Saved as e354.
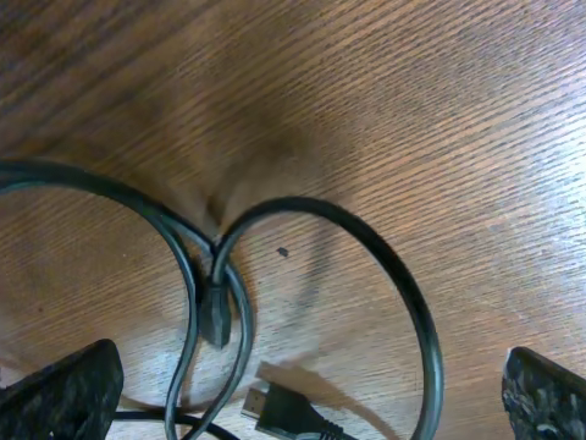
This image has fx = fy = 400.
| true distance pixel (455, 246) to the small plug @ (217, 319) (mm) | 109 |
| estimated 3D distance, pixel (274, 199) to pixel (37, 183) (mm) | 105 |
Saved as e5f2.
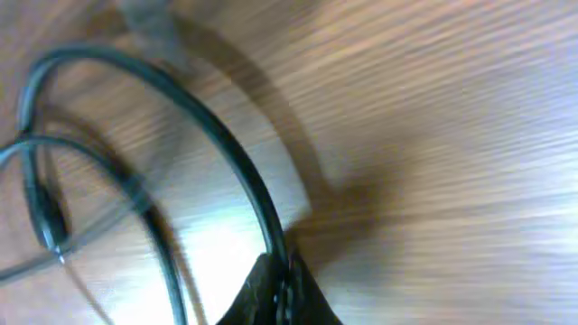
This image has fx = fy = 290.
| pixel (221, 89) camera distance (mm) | 91 |
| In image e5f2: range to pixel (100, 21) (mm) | 106 |
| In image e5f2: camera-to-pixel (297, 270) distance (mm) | 79 |
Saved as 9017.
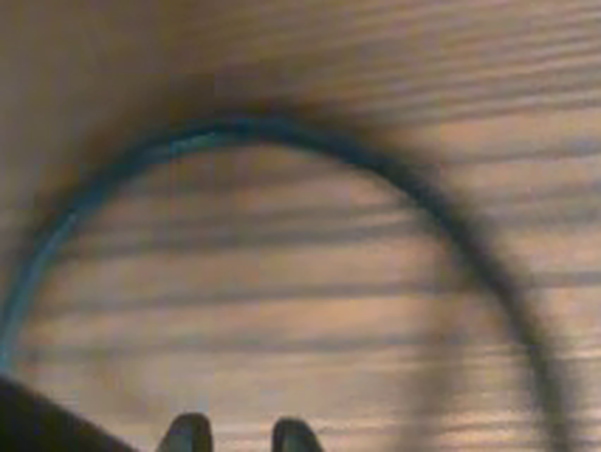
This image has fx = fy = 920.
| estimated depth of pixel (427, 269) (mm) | 157 |
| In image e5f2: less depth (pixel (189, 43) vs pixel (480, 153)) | pixel (480, 153) |
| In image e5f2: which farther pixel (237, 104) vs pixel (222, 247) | pixel (222, 247) |
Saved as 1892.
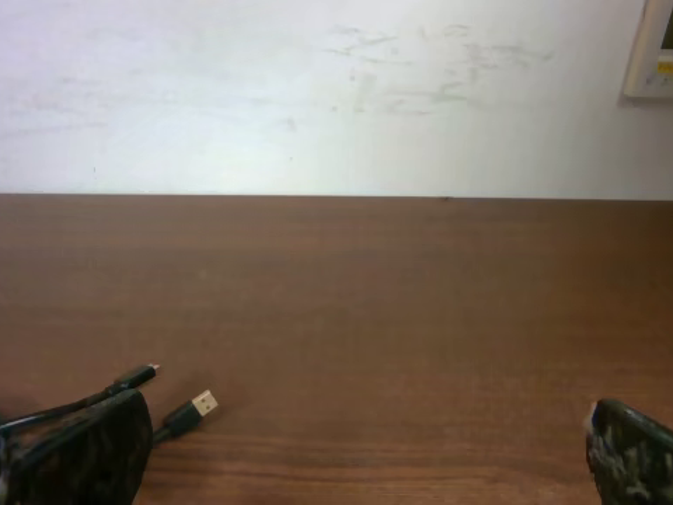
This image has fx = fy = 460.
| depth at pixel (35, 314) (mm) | 418 |
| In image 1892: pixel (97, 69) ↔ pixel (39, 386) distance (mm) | 401 |
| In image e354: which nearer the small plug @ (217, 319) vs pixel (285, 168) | pixel (285, 168) |
